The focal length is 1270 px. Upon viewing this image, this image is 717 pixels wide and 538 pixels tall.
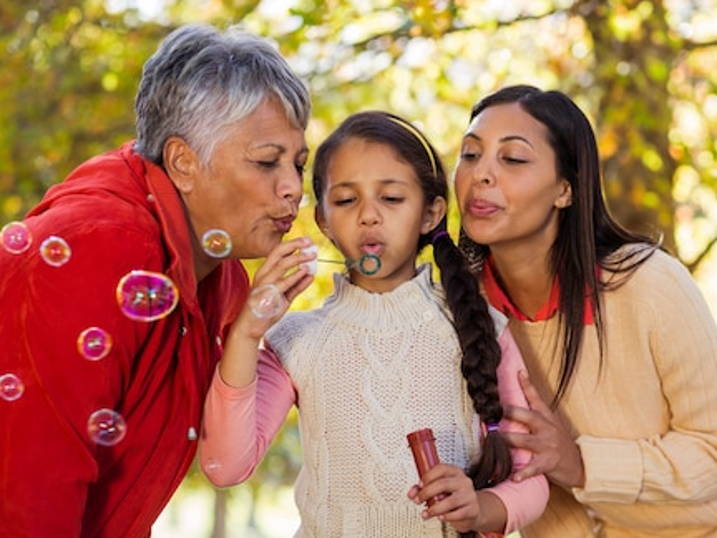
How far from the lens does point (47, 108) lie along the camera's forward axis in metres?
7.51

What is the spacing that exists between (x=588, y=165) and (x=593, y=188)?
6cm

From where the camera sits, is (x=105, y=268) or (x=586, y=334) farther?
(x=586, y=334)

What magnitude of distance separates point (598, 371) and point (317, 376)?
661 millimetres

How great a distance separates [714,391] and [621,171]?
4.02 metres

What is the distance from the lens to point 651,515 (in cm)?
291

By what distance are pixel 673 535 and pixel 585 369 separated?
18.2 inches

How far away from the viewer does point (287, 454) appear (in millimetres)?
10628

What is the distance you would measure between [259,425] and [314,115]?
486 centimetres

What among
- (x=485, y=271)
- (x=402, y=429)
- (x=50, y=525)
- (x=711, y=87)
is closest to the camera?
(x=50, y=525)

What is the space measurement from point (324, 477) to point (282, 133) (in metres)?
0.71

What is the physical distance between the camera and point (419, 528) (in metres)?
2.56

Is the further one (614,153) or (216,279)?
(614,153)

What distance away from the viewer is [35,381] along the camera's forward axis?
7.11 feet

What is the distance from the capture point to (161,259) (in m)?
2.33

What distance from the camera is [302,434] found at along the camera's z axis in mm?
2691

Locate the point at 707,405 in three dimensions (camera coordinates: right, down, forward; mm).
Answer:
(767, 301, 2796)

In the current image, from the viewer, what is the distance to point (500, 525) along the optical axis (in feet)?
8.28

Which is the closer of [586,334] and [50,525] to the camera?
[50,525]

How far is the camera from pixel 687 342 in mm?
2778

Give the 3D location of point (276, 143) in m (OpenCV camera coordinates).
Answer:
(-0.16, -0.25, 2.51)

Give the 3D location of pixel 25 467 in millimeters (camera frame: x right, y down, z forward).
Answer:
(-565, 337, 2151)

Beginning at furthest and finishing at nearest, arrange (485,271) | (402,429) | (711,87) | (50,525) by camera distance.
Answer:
1. (711,87)
2. (485,271)
3. (402,429)
4. (50,525)
